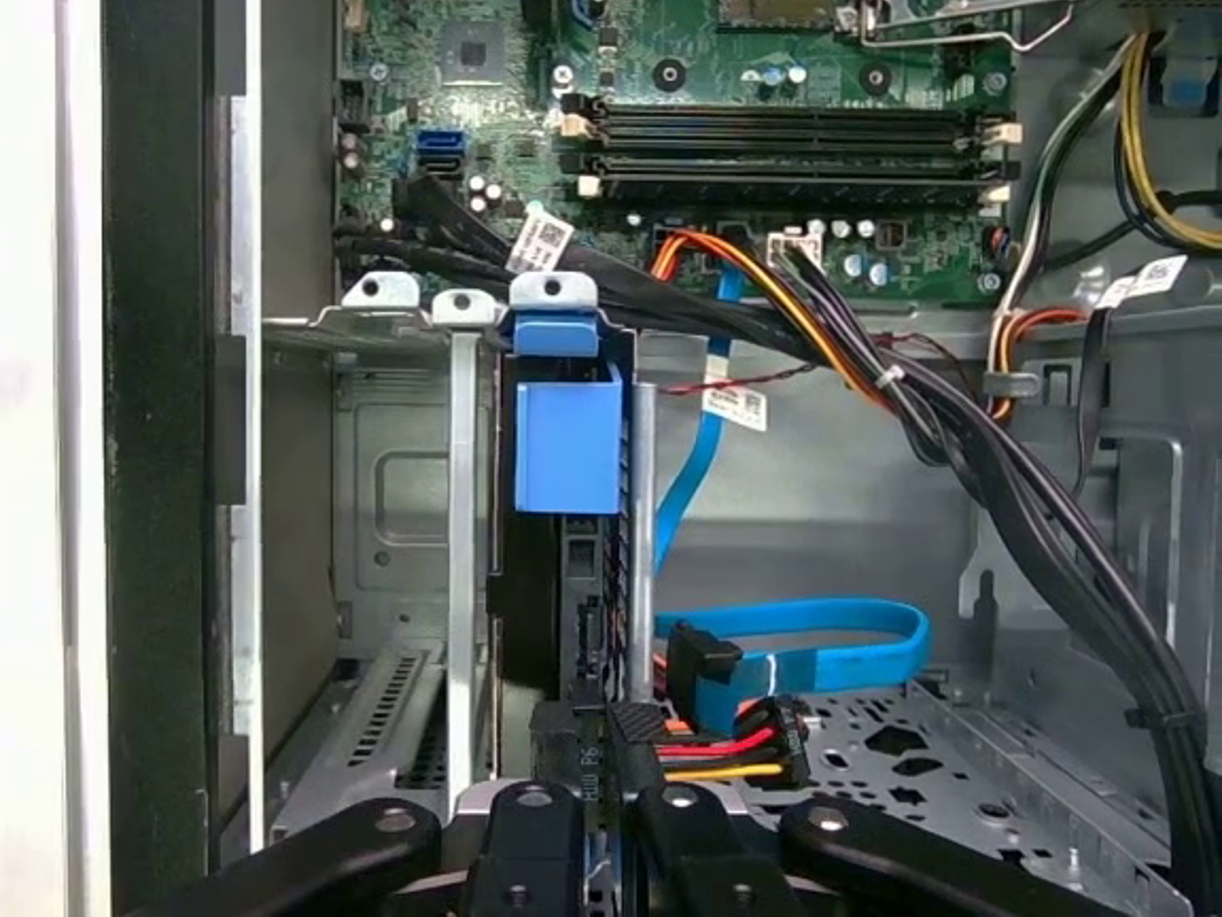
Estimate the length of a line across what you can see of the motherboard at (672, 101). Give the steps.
Real size ~ 24.3 cm
Opposite edges: (340, 101), (1010, 101)
Size in the image = 1010 - 340 = 670 px
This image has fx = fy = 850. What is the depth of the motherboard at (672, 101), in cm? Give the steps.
Distance = focal length * real size / size in the image = 850 * 24.3 / 670 = 30.8 cm
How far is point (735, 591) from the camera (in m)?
0.330
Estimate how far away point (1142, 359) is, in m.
0.238
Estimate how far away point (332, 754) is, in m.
0.225
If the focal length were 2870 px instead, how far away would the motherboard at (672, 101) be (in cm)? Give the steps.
Distance = focal length * real size / size in the image = 2870 * 24.3 / 670 = 104.1 cm
